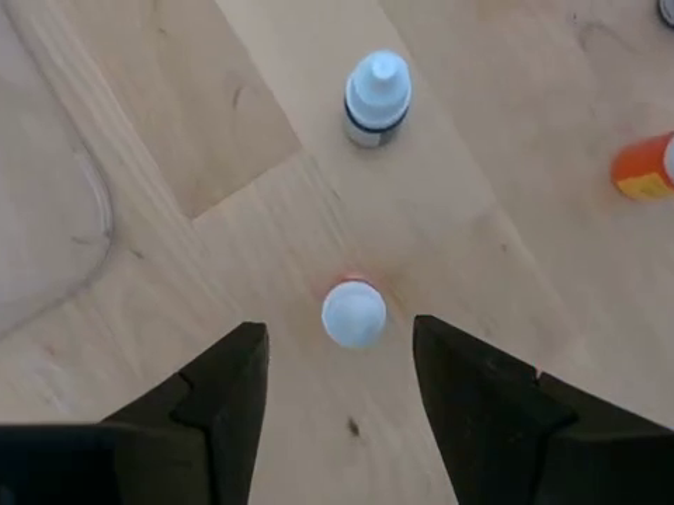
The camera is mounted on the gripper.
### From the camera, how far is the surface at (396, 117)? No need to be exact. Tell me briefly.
The camera sees the surface at (396, 117) at a depth of 12 centimetres.

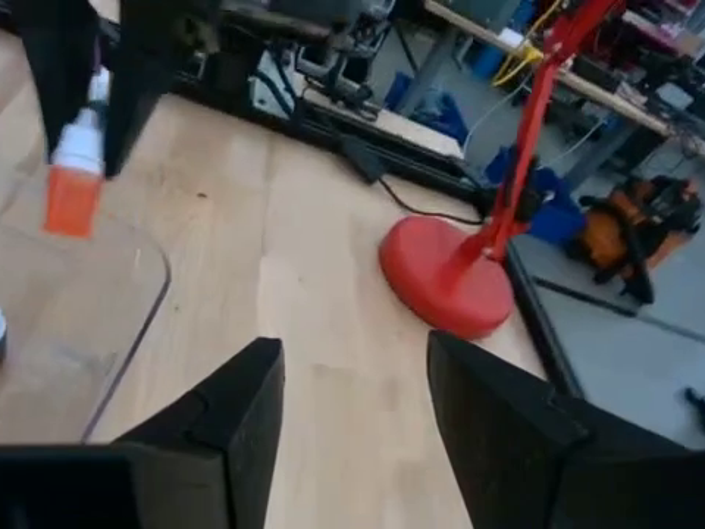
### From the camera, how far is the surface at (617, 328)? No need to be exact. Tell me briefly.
The camera sees the surface at (617, 328) at a depth of 231 centimetres.

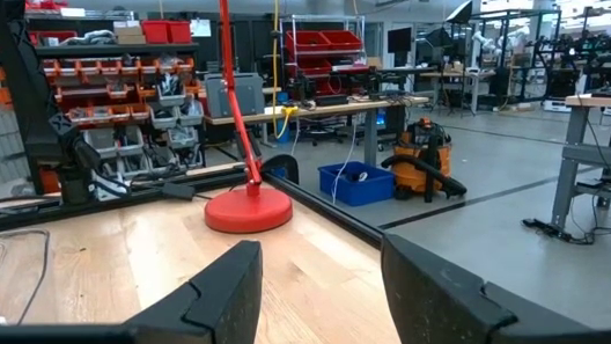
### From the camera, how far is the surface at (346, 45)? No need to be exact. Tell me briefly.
The camera sees the surface at (346, 45) at a depth of 471 centimetres.

